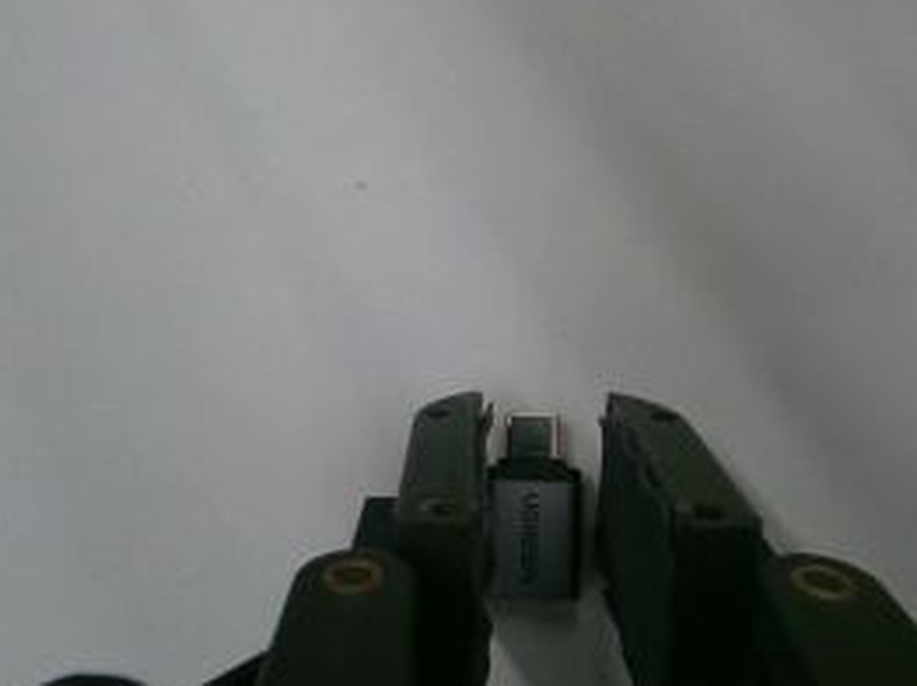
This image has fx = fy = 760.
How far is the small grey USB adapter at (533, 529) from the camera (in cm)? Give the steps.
Physical span ≈ 2.3 cm
Edges: (533, 414), (533, 596)
Apparent span = 596 − 414 = 182 px
Distance = focal length × physical span ÷ apparent span = 760 × 2.3 ÷ 182 = 9.6 cm
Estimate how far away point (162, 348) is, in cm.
12.6
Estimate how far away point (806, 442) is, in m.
0.113
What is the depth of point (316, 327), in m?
0.125
